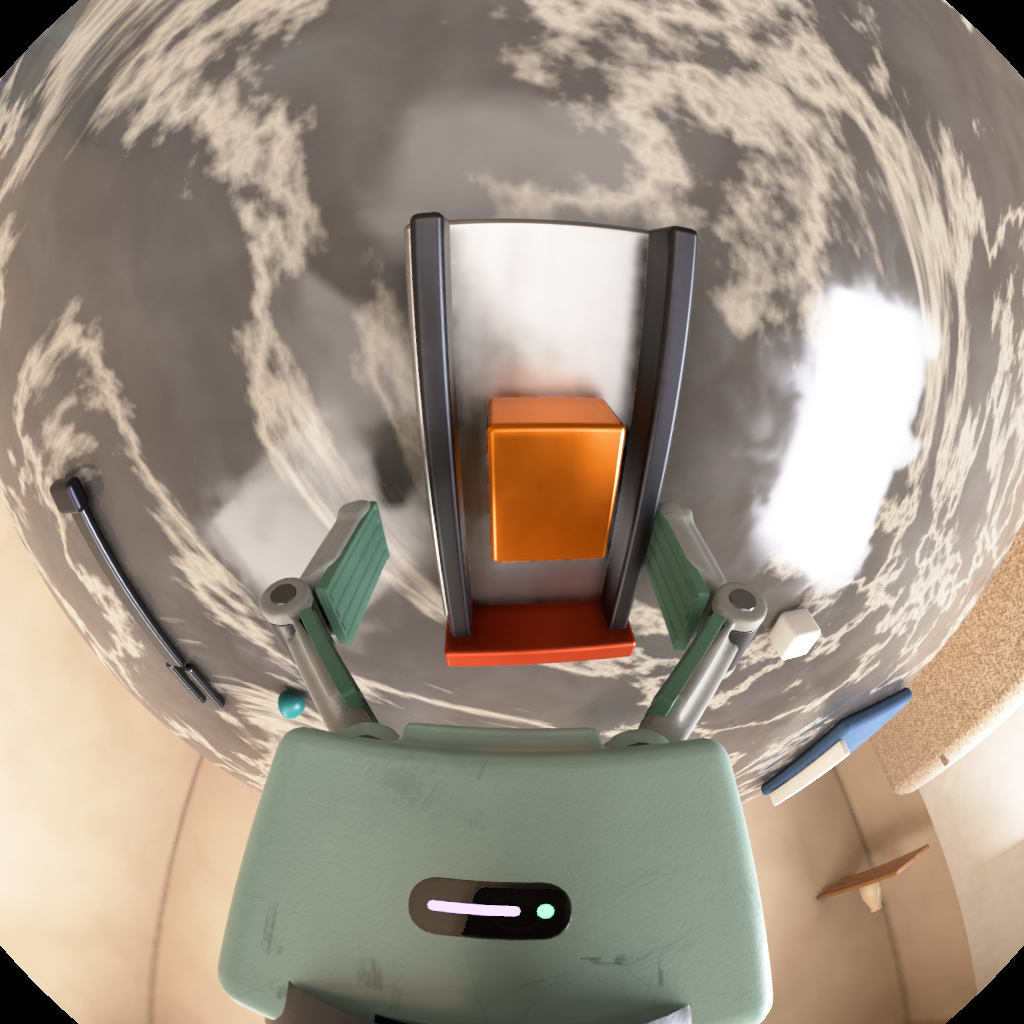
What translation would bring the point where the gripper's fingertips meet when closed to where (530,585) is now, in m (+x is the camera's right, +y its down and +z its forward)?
(0.007, 0.023, 0.025)

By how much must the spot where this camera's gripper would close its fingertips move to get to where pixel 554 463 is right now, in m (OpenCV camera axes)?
(0.010, -0.020, -0.033)

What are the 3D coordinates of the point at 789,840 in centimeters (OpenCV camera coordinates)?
(154.6, 183.0, 133.2)

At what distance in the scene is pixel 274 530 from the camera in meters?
0.16

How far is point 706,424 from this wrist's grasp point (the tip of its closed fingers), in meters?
0.08

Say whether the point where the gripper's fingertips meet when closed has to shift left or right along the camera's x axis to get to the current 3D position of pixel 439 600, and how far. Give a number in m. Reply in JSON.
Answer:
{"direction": "left", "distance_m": 0.034}

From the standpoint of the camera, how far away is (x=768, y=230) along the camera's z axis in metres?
0.10

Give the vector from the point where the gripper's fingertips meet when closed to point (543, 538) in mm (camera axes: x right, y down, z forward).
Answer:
(8, 1, -19)

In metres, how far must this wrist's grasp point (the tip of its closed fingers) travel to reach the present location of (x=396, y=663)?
0.13

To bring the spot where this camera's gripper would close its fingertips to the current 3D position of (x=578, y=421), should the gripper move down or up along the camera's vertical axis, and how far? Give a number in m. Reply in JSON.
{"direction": "up", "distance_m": 0.030}

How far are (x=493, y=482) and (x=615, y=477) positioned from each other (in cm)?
3.3

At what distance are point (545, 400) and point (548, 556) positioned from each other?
46 millimetres

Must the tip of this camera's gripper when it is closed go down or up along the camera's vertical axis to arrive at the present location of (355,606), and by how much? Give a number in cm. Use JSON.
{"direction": "down", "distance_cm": 2.1}

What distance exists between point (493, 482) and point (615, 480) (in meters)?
0.03

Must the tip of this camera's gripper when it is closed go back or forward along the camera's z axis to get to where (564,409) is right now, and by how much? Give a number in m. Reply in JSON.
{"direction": "back", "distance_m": 0.029}

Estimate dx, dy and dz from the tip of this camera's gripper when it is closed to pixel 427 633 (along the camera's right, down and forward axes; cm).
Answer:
(-4.4, 5.5, 6.1)

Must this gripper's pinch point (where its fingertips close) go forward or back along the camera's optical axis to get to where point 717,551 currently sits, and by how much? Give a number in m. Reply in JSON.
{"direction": "forward", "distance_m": 0.040}

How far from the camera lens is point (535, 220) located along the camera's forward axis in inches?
3.50

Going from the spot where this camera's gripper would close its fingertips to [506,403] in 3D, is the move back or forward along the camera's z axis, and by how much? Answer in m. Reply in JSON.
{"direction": "back", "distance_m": 0.025}

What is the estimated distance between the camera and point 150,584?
0.572ft
